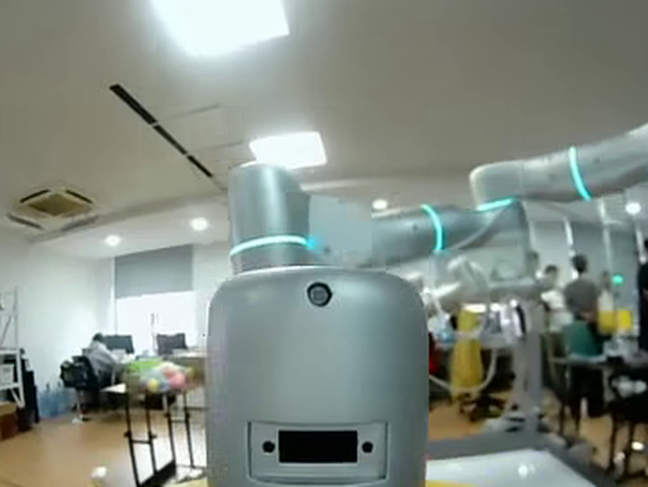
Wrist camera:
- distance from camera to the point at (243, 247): 46 centimetres
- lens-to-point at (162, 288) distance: 523 centimetres
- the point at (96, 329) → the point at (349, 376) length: 609 centimetres
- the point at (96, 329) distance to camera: 493 centimetres
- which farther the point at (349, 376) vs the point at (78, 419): the point at (78, 419)
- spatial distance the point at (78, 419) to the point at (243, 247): 500 centimetres
